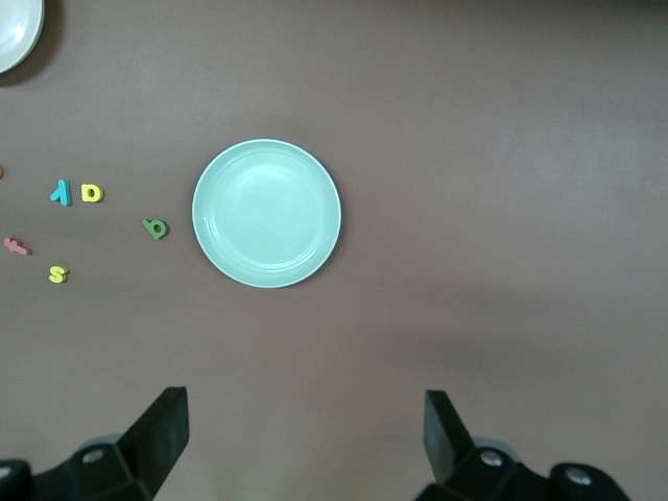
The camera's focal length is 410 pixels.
I'm curious how wide the plate near (265, 200) is. 0.198 meters
What depth does the camera see the plate near (265, 200) at? 0.556 meters
